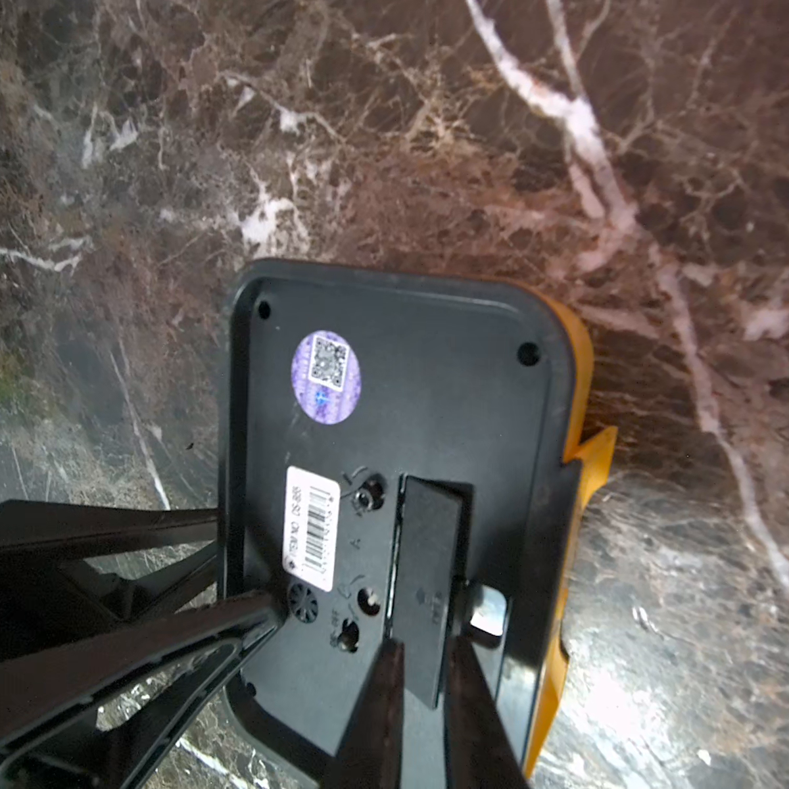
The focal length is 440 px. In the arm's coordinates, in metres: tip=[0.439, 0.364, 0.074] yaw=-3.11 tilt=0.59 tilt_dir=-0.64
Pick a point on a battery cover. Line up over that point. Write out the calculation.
Battery cover: at (431, 547)
Going straight down, the gripper lands at: (447, 624)
Offset right in the picture ≈ -0.004 m
Offset up in the picture ≈ 0.016 m
Picture right, in the arm's axes = (cos(yaw), sin(yaw)) = (cos(-3.11), sin(-3.11)) = (-1.000, -0.032)
Picture up, in the arm's axes = (-sin(yaw), cos(yaw)) = (0.032, -1.000)
Move = offset right · picture right + offset up · picture up = -0.004 · (-1.000, -0.032) + 0.016 · (0.032, -1.000) = (0.005, -0.016) m
Target = tip + move = (0.439, 0.364) + (0.005, -0.016) = (0.444, 0.348) m
Length of the move = √(0.005² + (-0.016)²) = 0.017 m
Already lined up (within 0.02 m)? 0.017 < 0.02, so yes
